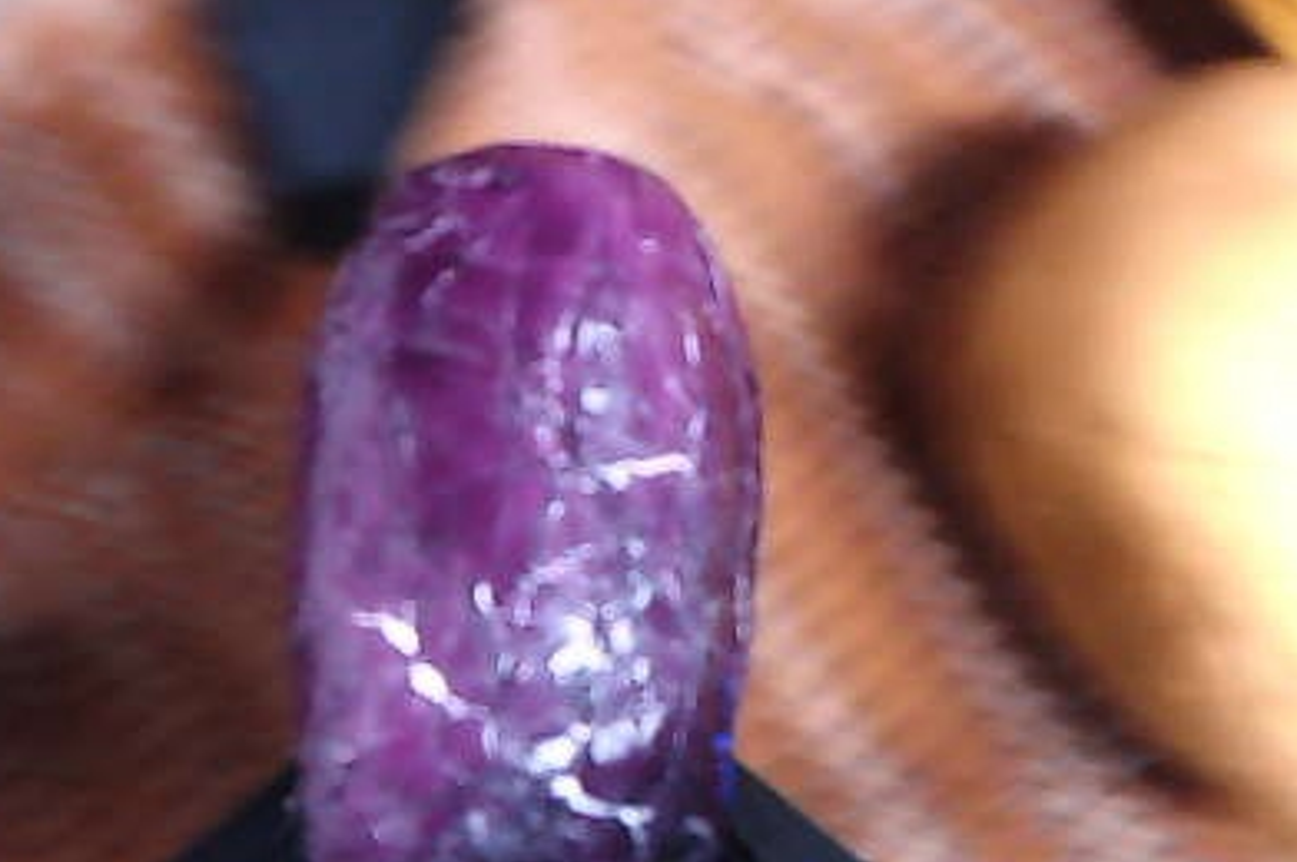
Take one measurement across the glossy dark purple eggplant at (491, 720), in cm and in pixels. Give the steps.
Actual size ≈ 2.7 cm
Endpoints: (304, 710), (728, 733)
Size in the image = √((728 - 304)² + (733 - 710)²) = 425 px
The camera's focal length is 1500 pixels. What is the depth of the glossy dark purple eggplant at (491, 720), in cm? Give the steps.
Distance = focal length · actual size / size in the image = 1500 · 2.7 / 425 = 9.5 cm
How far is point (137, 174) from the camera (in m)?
0.170
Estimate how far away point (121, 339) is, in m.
0.172
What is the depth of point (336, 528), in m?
0.094
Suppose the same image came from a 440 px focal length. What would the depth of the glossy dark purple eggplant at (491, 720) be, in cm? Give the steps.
Distance = focal length · actual size / size in the image = 440 · 2.7 / 425 = 2.8 cm
